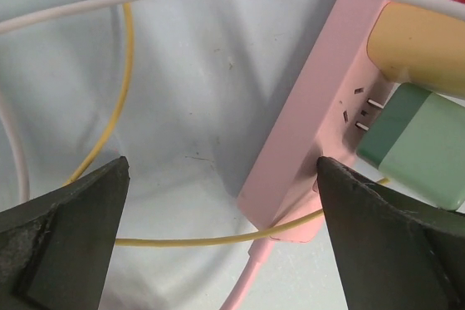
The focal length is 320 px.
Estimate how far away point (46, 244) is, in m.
0.083
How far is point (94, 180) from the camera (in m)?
0.113
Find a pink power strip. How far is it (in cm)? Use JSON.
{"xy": [336, 81], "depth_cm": 13.8}
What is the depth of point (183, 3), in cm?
14.7
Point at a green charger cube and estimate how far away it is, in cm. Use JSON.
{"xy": [425, 141], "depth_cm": 12.3}
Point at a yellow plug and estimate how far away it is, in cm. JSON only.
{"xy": [427, 48], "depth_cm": 11.6}
